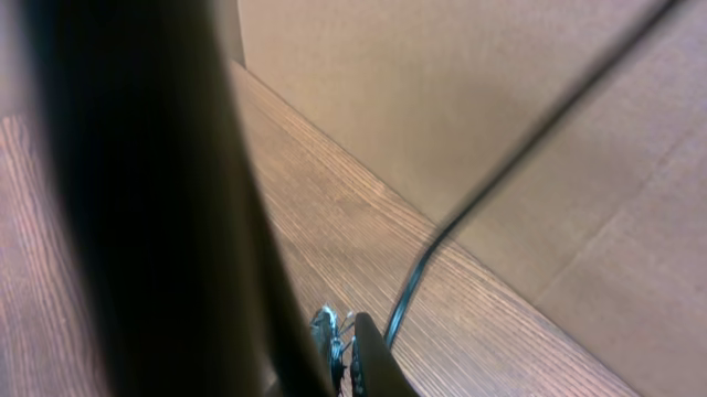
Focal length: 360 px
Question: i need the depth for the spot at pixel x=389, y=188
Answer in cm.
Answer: 52.0 centimetres

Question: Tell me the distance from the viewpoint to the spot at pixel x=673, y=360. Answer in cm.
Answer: 30.7 centimetres

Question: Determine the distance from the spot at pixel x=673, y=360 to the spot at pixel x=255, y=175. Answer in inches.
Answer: 19.6 inches

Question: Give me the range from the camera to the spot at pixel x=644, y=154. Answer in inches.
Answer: 10.3 inches

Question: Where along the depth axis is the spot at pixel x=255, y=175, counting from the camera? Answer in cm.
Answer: 52.2 centimetres

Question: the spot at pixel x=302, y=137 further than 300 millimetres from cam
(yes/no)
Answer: yes

